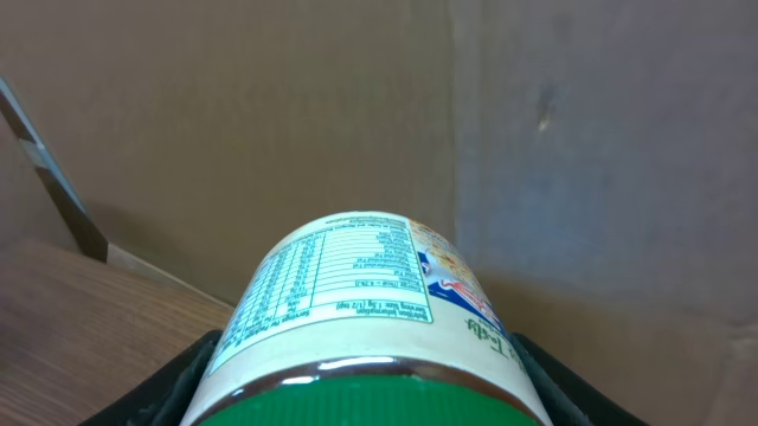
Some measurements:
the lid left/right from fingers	left by 2 millimeters
